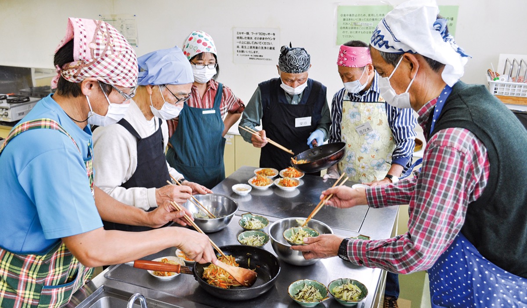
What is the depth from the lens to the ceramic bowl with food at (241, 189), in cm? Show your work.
Edge pixels: (231, 187), (251, 189)
Physical size across the line of sight ≈ 13.6 cm
Size in pixels = √((251 − 231)² + (189 − 187)²) = 20 px
Focal length ≈ 390 px
Distance from the camera = focal length × physical size ÷ size in pixels = 390 × 13.6 ÷ 20 = 265.2 cm
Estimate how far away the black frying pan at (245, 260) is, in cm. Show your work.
Edge pixels: (192, 269), (280, 269)
Physical size across the line of sight ≈ 37.9 cm
Size in pixels = 280 − 192 = 88 px
Distance from the camera = focal length × physical size ÷ size in pixels = 390 × 37.9 ÷ 88 = 168.0 cm
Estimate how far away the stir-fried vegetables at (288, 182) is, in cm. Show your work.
Edge pixels: (278, 182), (299, 182)
Physical size across the line of sight ≈ 14.6 cm
Size in pixels = 299 − 278 = 21 px
Distance from the camera = focal length × physical size ÷ size in pixels = 390 × 14.6 ÷ 21 = 271.1 cm
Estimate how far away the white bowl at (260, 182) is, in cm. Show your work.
Edge pixels: (247, 182), (273, 183)
Physical size across the line of sight ≈ 17.5 cm
Size in pixels = √((273 − 247)² + (183 − 182)²) = 26 px
Distance from the camera = focal length × physical size ÷ size in pixels = 390 × 17.5 ÷ 26 = 262.5 cm
